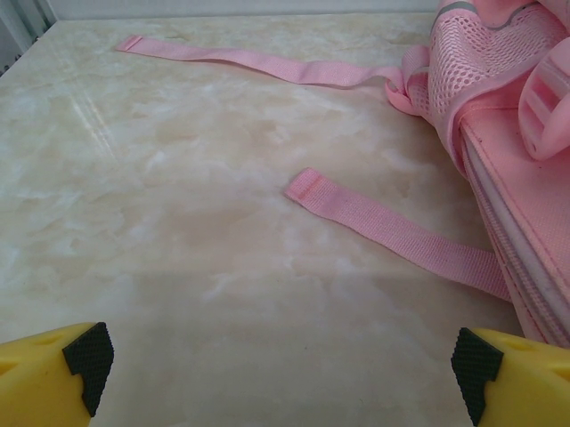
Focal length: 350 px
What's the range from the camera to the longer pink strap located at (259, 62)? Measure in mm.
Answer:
299 millimeters
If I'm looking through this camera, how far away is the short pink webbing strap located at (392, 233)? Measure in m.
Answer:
0.186 meters
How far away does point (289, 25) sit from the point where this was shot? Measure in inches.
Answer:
13.5 inches
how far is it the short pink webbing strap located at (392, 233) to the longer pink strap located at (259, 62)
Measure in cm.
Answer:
19.6 centimeters
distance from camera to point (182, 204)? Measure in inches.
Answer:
8.1 inches
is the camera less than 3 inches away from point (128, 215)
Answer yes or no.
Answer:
No
